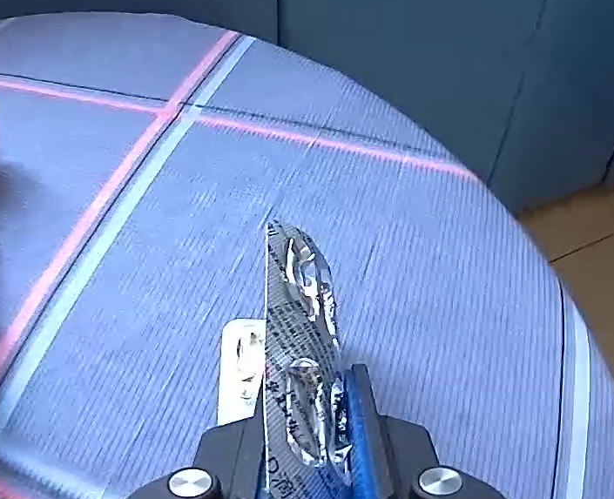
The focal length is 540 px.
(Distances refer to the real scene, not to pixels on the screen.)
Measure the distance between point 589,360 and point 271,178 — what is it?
128 millimetres

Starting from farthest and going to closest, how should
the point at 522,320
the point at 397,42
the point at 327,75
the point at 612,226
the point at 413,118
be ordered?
the point at 612,226 → the point at 413,118 → the point at 397,42 → the point at 327,75 → the point at 522,320

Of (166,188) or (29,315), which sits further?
(166,188)

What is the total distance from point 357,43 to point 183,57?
1.192ft

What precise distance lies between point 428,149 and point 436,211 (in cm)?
3.4

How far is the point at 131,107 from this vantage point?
0.224 metres

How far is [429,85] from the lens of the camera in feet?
2.155

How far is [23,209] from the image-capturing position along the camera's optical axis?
185mm

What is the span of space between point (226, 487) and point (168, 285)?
95 millimetres

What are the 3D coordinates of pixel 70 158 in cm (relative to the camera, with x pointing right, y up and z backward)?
(-9.8, 3.7, -20.3)

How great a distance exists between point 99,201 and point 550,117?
0.812 m

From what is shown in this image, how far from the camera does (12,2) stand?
1.246 ft

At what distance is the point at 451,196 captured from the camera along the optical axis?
192 millimetres

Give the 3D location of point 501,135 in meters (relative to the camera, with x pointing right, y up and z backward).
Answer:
(0.306, 0.180, -0.792)

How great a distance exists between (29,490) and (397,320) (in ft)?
0.388

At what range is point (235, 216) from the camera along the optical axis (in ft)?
0.604

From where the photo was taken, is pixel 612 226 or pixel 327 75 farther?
pixel 612 226

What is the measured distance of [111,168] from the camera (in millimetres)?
199

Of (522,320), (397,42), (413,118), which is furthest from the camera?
(413,118)

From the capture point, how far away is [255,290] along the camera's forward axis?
0.166 meters

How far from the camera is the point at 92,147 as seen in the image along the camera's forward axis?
8.18 inches

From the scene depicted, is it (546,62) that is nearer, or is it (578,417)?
(578,417)

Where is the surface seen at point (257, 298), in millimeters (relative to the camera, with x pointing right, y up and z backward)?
(-15, -15, -163)
